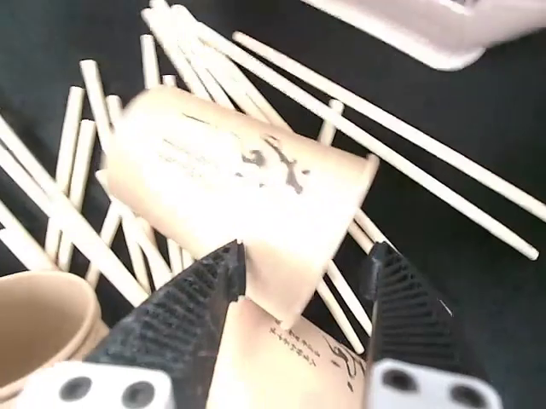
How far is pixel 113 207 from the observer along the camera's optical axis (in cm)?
20.1

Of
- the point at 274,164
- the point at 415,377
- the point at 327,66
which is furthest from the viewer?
the point at 327,66

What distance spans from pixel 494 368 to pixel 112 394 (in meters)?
0.21

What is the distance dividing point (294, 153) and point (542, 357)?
0.18 meters

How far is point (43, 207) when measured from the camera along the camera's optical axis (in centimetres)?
20.1

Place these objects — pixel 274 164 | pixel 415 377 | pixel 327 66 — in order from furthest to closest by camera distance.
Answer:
pixel 327 66 > pixel 274 164 > pixel 415 377

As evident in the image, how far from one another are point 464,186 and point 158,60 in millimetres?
159

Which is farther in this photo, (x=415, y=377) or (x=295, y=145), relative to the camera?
(x=295, y=145)

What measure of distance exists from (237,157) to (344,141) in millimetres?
68

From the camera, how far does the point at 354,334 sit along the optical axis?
20.4 cm

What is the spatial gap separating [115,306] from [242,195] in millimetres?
121

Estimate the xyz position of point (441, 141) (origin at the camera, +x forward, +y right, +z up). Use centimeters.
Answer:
(18.5, 8.2, 2.7)

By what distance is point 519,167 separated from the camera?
0.19m

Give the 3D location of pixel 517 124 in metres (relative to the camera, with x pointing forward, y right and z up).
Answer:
(0.182, 0.117, 0.035)

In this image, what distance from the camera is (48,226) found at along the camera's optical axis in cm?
20.5

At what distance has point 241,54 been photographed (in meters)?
0.18

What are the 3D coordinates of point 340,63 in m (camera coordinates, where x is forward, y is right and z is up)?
(0.180, 0.034, 0.063)

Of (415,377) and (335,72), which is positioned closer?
(415,377)

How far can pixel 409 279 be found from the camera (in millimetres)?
109

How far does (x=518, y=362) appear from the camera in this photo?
209 millimetres

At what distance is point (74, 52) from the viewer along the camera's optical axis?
18.4 centimetres

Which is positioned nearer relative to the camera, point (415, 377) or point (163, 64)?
point (415, 377)

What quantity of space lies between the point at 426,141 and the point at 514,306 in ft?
0.33
